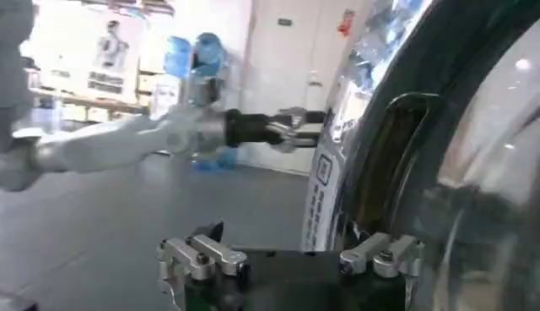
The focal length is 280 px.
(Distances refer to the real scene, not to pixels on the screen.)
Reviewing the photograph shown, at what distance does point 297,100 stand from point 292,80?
0.236m

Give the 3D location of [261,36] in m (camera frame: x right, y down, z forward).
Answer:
(-0.143, -1.460, 3.286)

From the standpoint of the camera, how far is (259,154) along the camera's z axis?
137.14 inches

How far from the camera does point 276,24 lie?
10.672 feet

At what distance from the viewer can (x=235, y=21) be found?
3.274 meters

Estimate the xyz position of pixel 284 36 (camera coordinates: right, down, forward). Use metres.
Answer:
(0.135, -1.452, 3.267)

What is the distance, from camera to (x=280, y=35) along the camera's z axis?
3.269 metres

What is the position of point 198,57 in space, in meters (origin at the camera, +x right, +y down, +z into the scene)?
(-0.857, -1.191, 3.201)

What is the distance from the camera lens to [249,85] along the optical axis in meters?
3.376

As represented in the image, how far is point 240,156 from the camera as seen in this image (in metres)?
3.484

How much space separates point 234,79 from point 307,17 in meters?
1.106

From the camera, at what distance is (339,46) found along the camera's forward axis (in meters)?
3.208

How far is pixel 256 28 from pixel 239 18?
9.37 inches

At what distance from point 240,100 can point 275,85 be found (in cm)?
46.3

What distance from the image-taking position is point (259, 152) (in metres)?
3.480

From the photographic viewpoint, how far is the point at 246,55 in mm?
3325
